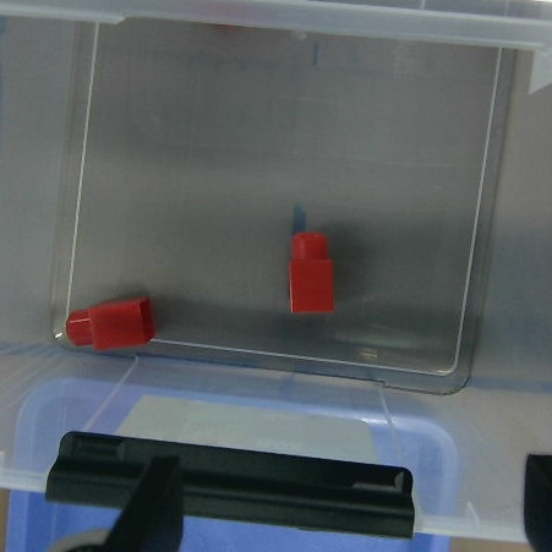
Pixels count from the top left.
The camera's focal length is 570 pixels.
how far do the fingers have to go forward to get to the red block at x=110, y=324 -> 22.4 centimeters.
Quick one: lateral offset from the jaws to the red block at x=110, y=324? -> 14.9 centimeters left.
